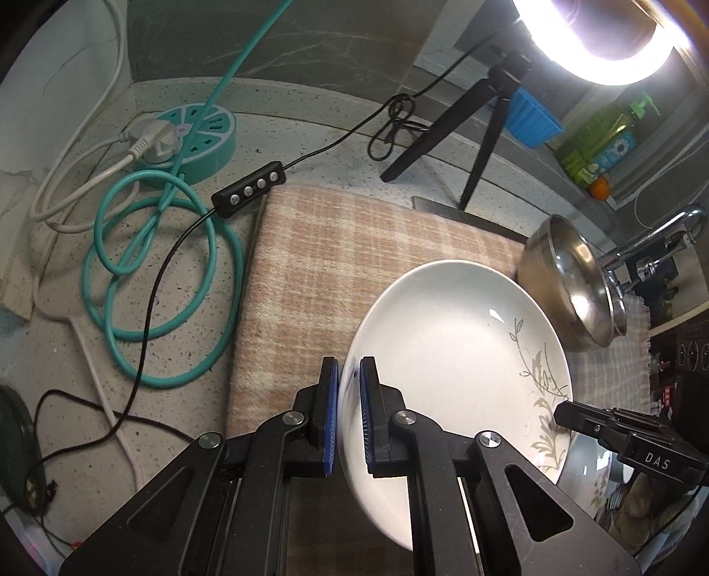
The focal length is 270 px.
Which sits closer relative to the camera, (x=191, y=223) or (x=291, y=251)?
(x=291, y=251)

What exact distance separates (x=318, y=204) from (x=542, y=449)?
0.852ft

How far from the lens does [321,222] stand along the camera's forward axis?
0.663 ft

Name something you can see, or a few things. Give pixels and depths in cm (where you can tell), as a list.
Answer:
- checked cloth (337, 248): 19.7 cm
- black inline switch (248, 191): 19.7 cm
- tripod (484, 153): 23.7 cm
- large steel bowl (571, 287)
- teal power strip (194, 142)
- tap (650, 238)

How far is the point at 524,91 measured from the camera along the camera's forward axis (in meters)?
0.29

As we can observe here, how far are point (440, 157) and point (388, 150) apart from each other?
0.08 meters

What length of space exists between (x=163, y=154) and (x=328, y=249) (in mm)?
172

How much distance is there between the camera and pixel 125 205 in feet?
0.53

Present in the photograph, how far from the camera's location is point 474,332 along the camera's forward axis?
17.6 cm

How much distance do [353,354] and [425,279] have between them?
0.211ft

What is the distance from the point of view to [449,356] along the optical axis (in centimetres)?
16.5

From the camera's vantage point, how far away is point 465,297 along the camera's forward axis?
17.1 cm

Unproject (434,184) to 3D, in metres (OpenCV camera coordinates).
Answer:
(0.108, -0.142, 0.319)

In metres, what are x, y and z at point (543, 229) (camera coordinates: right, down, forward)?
(0.178, -0.060, 0.199)

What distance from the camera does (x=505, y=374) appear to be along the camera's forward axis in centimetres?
17.3

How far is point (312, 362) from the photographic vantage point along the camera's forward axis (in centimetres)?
16.2

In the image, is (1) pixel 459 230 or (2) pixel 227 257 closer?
(2) pixel 227 257

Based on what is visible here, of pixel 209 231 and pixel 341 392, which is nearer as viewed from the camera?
pixel 341 392
